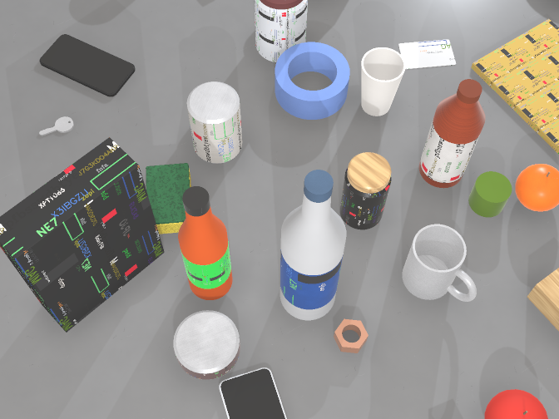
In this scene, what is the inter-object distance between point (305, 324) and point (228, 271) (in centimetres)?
12.8

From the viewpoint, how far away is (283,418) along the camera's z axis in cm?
96.1

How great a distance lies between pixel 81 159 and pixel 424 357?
0.51 metres

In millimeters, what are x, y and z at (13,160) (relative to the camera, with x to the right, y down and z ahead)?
(-399, -74, 1152)

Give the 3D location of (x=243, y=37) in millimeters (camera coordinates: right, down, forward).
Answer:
(-60, -285, 1269)

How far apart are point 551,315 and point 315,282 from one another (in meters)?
0.34

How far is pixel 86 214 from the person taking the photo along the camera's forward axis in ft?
2.84

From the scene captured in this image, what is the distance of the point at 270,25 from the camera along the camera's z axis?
1.16 metres

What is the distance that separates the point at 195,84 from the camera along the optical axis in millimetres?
1222

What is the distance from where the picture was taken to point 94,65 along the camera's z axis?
4.032 ft

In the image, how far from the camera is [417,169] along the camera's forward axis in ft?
3.77

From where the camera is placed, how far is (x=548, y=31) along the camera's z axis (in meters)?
1.26

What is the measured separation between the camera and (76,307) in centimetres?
99.5

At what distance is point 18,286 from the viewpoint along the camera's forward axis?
1053mm

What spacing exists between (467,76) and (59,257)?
71.0cm

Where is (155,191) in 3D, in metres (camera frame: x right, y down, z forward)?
(-0.175, -0.025, 1.085)

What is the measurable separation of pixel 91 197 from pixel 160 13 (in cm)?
54.1

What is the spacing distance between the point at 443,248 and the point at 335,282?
0.587 feet
